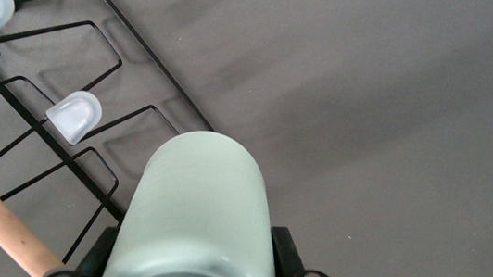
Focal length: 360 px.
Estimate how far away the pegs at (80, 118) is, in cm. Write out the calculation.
Physical size ≈ 2.0 cm
Opposite edges: (64, 99), (90, 130)
Apparent size = sqrt((90 - 64)^2 + (130 - 99)^2) = 40 px
Depth = focal length * physical size / apparent size = 360 * 2.0 / 40 = 18.0 cm
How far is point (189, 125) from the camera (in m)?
0.330
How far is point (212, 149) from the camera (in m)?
0.162
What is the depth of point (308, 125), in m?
0.326
